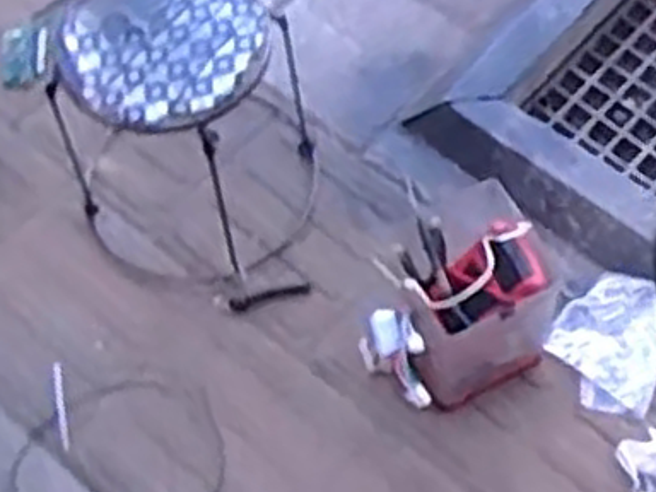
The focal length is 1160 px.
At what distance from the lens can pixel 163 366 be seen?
4.251ft

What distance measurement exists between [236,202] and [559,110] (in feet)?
1.45

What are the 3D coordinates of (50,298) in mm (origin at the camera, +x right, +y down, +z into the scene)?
(-316, 59, 1356)

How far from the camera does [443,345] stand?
1.13 meters

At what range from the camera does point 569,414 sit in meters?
1.27

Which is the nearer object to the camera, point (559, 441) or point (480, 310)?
point (480, 310)

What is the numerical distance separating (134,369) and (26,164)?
311 mm

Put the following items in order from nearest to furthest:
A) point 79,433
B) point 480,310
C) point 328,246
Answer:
1. point 480,310
2. point 79,433
3. point 328,246

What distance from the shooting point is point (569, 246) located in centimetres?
133.5

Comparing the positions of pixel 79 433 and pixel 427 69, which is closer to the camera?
pixel 79 433

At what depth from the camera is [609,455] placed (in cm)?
124.5

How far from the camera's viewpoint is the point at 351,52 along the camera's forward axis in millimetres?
1508

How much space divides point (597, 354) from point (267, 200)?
426 millimetres

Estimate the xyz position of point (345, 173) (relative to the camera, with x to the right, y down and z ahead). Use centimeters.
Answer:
(2.2, -8.9, 142.9)

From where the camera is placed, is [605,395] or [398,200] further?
[398,200]

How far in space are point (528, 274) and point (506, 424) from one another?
0.697 feet

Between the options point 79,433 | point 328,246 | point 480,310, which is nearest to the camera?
point 480,310

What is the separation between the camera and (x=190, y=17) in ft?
3.93

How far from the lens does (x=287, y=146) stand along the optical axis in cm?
143.3

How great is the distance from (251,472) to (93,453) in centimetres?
16.6

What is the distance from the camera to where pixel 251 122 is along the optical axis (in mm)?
1432

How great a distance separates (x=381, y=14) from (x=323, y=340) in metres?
0.47

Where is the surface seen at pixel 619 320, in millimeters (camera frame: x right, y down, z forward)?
(330, 84, 1307)
